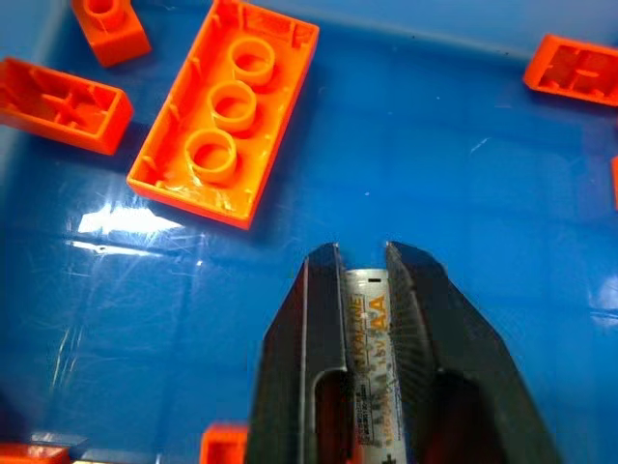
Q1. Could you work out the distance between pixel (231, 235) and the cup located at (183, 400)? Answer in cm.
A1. The camera can't see the cup from here.

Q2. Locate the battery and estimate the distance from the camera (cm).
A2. (372, 318), 9.2cm

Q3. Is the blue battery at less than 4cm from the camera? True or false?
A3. This photo doesn't show any blue battery.

